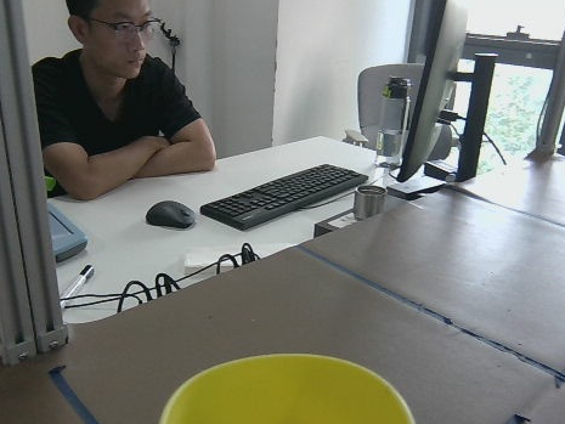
**Compare the spot at (122, 207) with the spot at (273, 69): which one is closer to the camera?**
The spot at (122, 207).

**How far away from the viewer does the spot at (478, 153) sit?**
About 1.21m.

**Is the spot at (184, 107) further back in the scene than the spot at (1, 152)? Return a boolean.**
True

